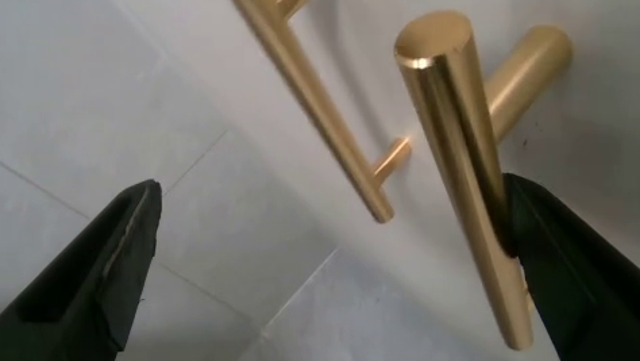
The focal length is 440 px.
front-most of the point at (268, 12), the point at (138, 218): The point at (138, 218)
farther item, the point at (457, 253) vs the point at (137, 58): The point at (137, 58)
the point at (137, 58) ↔ the point at (191, 110) distance: 4 inches
the point at (145, 88) observed depth: 20 inches
depth of the point at (191, 110): 22 inches
